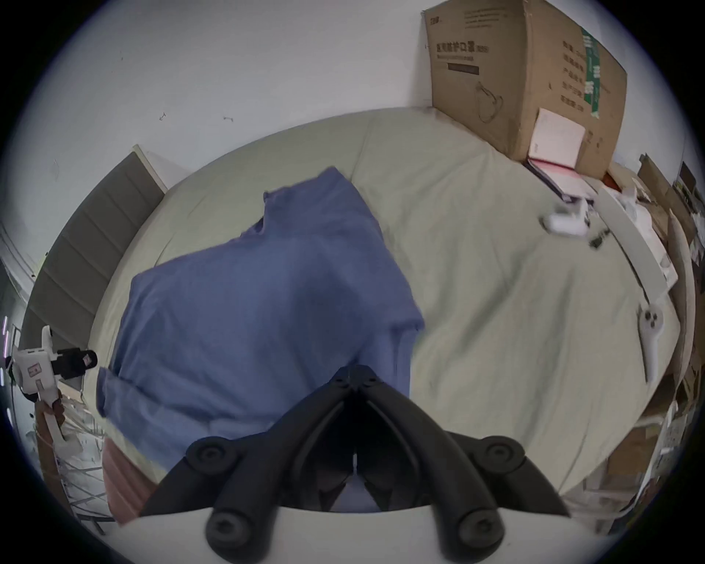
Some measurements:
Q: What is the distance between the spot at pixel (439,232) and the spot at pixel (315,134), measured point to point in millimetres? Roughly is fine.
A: 587
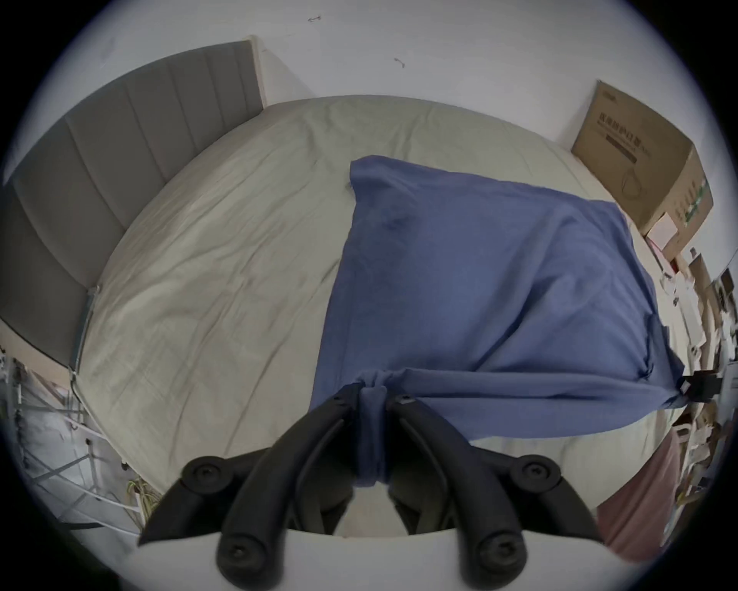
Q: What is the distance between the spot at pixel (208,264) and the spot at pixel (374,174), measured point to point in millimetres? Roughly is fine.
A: 229
